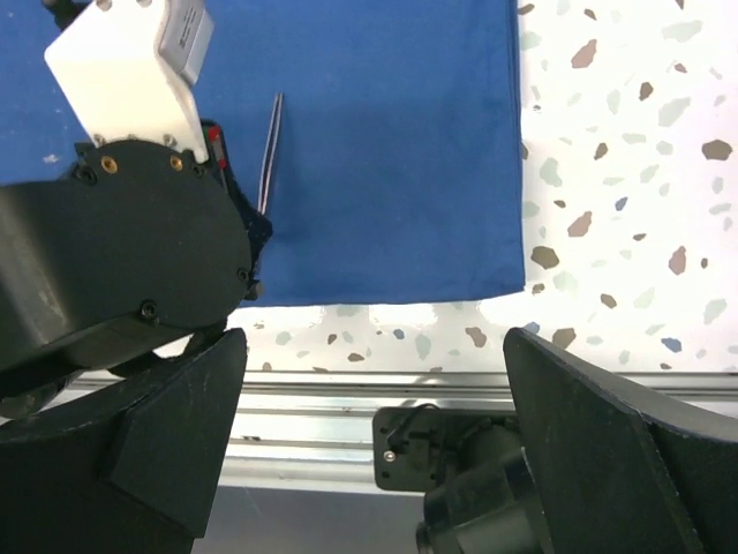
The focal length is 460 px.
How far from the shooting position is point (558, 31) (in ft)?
1.041

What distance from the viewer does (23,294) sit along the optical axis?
10.1 centimetres

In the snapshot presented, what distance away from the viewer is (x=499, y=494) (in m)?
0.244

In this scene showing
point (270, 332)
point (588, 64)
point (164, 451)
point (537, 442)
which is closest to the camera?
point (164, 451)

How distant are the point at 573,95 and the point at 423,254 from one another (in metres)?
0.156

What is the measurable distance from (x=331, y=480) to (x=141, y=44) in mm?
351

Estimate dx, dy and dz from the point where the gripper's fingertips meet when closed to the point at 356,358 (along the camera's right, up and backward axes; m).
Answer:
(-0.016, -0.044, -0.230)

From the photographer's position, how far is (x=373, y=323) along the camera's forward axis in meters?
0.372

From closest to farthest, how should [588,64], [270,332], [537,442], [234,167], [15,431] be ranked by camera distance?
[15,431], [537,442], [588,64], [234,167], [270,332]

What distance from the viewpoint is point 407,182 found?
1.116 feet

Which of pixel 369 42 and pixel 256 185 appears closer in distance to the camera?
pixel 369 42

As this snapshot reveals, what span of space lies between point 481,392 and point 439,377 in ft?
0.116

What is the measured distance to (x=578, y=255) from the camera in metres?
0.340

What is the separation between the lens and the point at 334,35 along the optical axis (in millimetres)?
333

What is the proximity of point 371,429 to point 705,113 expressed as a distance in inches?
13.42

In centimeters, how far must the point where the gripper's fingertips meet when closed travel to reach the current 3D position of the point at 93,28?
16.8

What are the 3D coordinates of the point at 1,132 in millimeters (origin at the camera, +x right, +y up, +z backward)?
(-322, 130, -383)

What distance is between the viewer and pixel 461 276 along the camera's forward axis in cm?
33.9

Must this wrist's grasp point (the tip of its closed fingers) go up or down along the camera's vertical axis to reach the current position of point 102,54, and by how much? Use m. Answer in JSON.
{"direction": "up", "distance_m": 0.108}

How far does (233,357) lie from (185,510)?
0.045 metres

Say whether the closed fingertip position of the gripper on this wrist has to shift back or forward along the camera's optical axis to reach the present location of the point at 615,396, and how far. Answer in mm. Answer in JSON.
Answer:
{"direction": "back", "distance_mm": 62}

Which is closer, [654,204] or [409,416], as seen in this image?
[654,204]

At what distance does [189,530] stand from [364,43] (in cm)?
32.7

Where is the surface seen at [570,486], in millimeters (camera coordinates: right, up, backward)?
(42, -45, -99)

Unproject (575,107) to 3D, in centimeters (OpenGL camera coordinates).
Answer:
(14.2, 12.7, -32.4)

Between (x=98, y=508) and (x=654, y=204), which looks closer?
(x=98, y=508)

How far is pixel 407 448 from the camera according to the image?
375 millimetres
